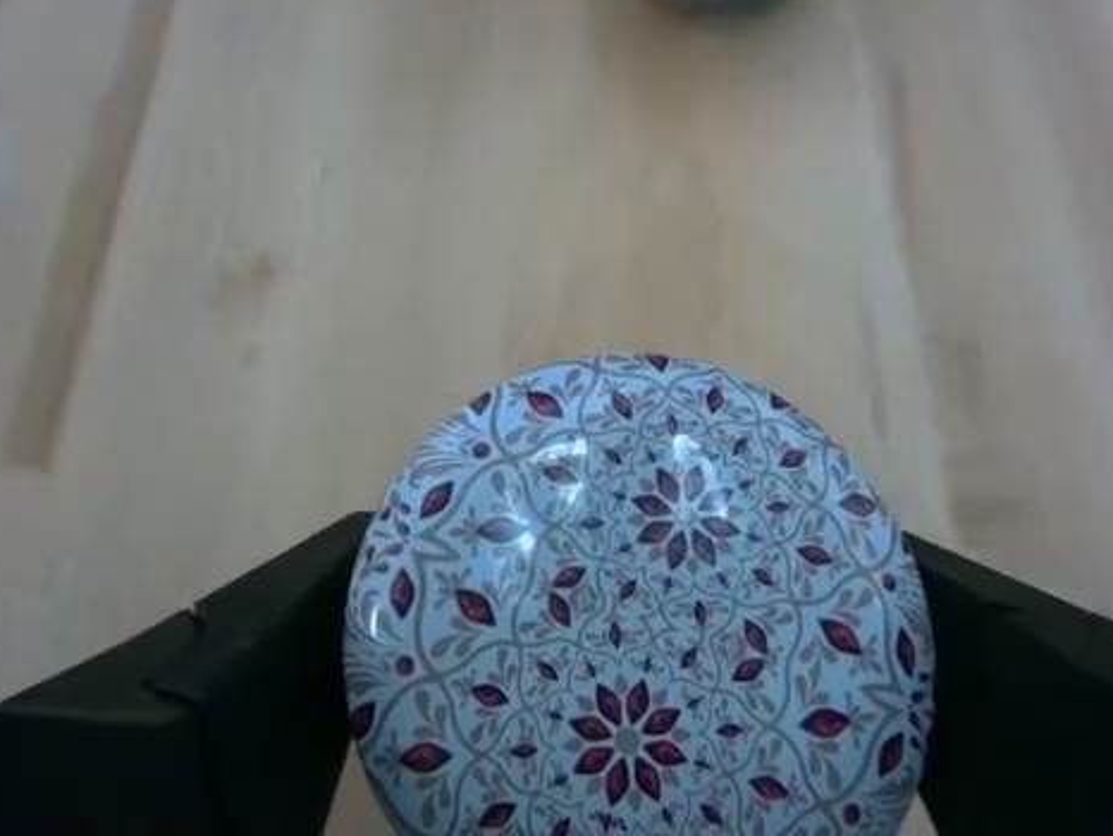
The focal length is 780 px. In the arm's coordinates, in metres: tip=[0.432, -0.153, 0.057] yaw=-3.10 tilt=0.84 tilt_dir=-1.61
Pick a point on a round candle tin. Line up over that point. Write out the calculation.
Round candle tin: at (638, 603)
Going straight down, the gripper lands at: (615, 549)
Error right in the picture ≈ -0.003 m
Error up in the picture ≈ -0.014 m
Picture right, in the arm's axes = (cos(yaw), sin(yaw)) = (cos(-3.10), sin(-3.10)) = (-0.999, -0.042)
Picture up, in the arm's axes = (-sin(yaw), cos(yaw)) = (0.042, -0.999)
Move = error right × picture right + error up × picture up = -0.003 × (-0.999, -0.042) + (-0.014) × (0.042, -0.999) = (0.002, 0.014) m
New position = tip + move = (0.432, -0.153) + (0.002, 0.014) = (0.434, -0.139) m
Length of the move = √(0.002² + 0.014²) = 0.014 m
Already lined up (within 0.02 m)? 0.014 < 0.02, so yes
